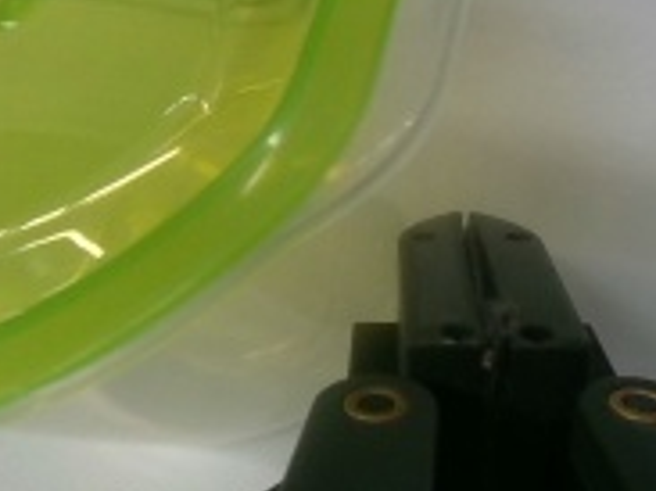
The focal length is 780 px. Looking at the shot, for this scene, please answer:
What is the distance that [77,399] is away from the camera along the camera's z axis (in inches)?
5.06

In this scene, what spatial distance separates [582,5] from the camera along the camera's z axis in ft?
0.456

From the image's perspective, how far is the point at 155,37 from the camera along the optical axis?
17.9cm

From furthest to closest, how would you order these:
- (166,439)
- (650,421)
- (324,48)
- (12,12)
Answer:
(12,12) → (324,48) → (166,439) → (650,421)

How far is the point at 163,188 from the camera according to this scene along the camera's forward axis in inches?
6.02

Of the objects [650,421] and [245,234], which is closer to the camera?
[650,421]

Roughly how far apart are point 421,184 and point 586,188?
0.087 ft

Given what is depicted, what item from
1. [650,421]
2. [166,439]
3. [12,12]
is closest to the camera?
[650,421]

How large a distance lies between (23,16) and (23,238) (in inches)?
2.59

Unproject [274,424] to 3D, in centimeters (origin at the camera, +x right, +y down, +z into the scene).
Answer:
(-0.8, 2.6, 11.5)

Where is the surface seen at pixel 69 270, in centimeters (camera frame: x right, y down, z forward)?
(-4.8, 0.5, 15.0)

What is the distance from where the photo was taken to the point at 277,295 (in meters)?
0.128

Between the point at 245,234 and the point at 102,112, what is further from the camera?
the point at 102,112

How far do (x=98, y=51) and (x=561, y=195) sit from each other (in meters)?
0.115

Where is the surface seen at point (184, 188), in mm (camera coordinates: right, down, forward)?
(-27, -11, 148)

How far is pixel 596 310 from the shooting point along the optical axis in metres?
0.115

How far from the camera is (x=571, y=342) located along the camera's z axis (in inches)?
2.93

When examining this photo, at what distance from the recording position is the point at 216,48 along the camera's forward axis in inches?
6.70

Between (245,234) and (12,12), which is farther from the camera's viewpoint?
(12,12)

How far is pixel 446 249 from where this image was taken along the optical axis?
95 millimetres

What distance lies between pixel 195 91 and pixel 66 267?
0.045 meters
